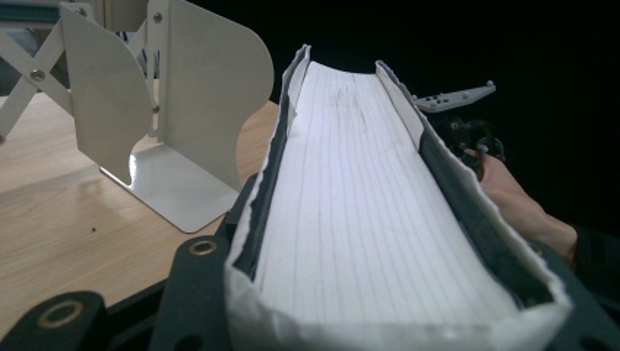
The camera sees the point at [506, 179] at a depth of 11.7 inches.
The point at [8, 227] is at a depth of 9.8 inches.
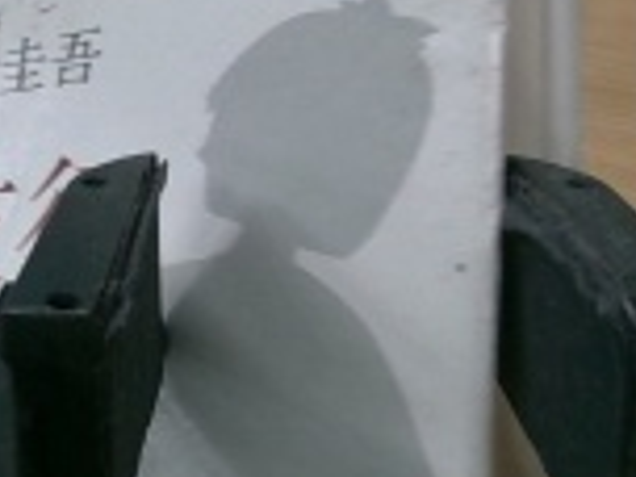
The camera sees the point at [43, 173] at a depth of 5.1 inches.
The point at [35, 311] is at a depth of 2.8 inches.
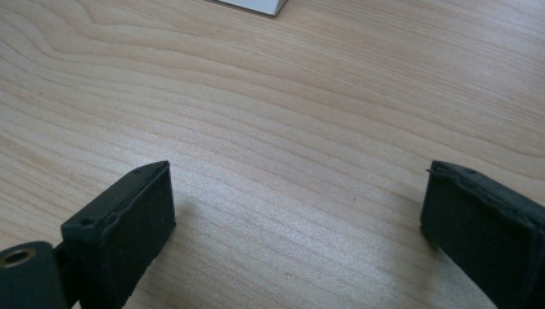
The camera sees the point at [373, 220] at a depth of 3.8 inches.
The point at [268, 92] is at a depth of 4.9 inches.
